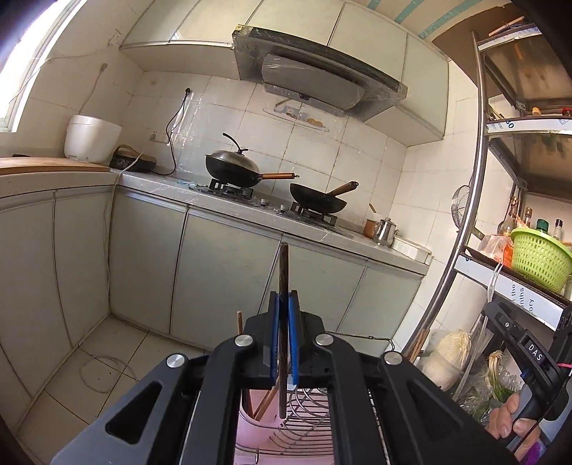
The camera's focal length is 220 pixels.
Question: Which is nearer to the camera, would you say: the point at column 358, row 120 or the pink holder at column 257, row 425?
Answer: That's the pink holder at column 257, row 425.

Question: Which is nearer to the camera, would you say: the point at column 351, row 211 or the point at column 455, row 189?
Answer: That's the point at column 455, row 189.

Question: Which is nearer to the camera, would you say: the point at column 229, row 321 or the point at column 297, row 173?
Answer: That's the point at column 229, row 321.

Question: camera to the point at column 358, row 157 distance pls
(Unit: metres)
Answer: That's 1.36m.

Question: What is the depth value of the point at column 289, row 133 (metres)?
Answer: 1.29m or so.

